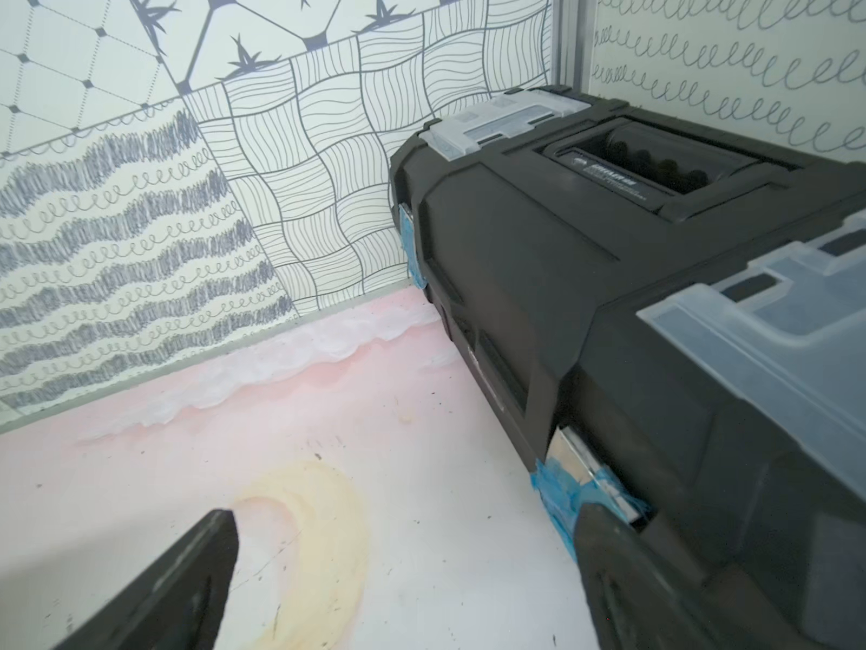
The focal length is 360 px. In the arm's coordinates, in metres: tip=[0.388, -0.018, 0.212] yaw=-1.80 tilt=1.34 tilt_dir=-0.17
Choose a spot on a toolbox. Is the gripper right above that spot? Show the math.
Toolbox: pixel (619, 315)
Spot straight below the gripper: below the picture
Offset right in the picture ~ 0.086 m
Offset up in the picture ~ 0.075 m
Picture right, in the arm's axes = (cos(yaw), sin(yaw)) = (cos(-1.80), sin(-1.80)) = (-0.227, -0.974)
Picture up, in the arm's axes = (-sin(yaw), cos(yaw)) = (0.974, -0.227)
Move = offset right * picture right + offset up * picture up = 0.086 * (-0.227, -0.974) + 0.075 * (0.974, -0.227) = (0.054, -0.101) m
New position = tip + move = (0.388, -0.018) + (0.054, -0.101) = (0.442, -0.119) m
Distance to move = sqrt(0.054**2 + (-0.101)**2) = 0.115 m
Lined up (within 0.02 m)? 0.115 >= 0.02, so no
